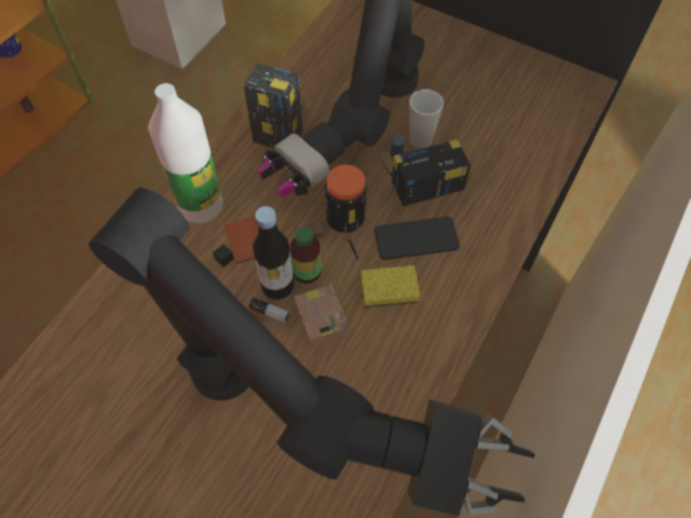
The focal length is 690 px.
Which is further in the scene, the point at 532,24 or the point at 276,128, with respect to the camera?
the point at 532,24

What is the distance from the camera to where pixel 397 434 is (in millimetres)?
784

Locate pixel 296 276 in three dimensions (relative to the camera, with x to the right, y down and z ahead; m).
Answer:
(-0.089, 0.032, 1.248)

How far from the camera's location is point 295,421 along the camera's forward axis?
0.784m

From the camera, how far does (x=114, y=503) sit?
3.485ft

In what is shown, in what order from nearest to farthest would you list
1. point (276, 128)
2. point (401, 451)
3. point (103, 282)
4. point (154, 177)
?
point (401, 451) → point (103, 282) → point (276, 128) → point (154, 177)

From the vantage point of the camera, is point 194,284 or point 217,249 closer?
point 194,284

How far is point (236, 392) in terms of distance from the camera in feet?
3.703

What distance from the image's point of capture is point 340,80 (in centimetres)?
150.5

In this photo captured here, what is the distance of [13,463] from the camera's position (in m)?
1.092

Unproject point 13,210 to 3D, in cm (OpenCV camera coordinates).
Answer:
(-113.9, -16.5, 236.3)

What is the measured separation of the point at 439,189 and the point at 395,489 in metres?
0.565

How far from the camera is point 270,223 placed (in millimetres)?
1052

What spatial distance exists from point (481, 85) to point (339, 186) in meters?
0.489

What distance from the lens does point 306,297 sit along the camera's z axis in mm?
1208

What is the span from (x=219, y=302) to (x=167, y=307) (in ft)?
0.493

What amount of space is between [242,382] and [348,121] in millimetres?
520
